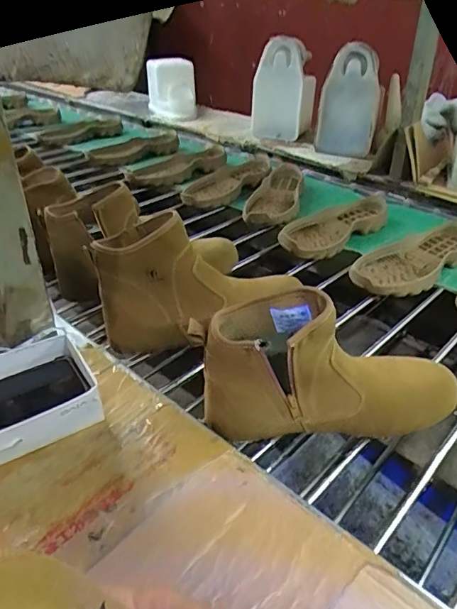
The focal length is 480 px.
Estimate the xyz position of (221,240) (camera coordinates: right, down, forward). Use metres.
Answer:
(-0.011, -0.101, 0.758)

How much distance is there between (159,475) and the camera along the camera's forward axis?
1.464ft

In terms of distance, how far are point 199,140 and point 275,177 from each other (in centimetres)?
47.0

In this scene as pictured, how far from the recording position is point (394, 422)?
0.49 m

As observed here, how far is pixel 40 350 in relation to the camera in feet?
1.71

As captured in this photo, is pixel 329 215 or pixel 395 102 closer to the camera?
pixel 329 215

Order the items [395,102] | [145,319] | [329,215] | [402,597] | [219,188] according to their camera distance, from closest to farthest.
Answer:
[402,597] → [145,319] → [329,215] → [219,188] → [395,102]

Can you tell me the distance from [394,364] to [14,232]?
41.6 cm

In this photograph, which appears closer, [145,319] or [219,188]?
[145,319]

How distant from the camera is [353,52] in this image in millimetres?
1175

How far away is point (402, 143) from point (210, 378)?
2.777ft

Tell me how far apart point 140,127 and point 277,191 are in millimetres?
775

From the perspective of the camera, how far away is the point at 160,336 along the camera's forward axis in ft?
2.02

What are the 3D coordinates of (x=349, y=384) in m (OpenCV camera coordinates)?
(0.122, 0.081, 0.484)

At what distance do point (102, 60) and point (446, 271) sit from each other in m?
0.64

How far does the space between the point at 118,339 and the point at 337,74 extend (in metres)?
0.96

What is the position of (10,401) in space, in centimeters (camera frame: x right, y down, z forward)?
(-24.1, 10.7, 52.9)

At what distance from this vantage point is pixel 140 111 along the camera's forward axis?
174.5 centimetres

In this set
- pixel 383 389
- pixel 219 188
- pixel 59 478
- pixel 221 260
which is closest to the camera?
pixel 59 478

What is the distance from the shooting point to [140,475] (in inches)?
17.58

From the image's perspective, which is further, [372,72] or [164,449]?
[372,72]

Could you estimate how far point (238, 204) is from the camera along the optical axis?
1074mm

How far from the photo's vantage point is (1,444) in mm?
429
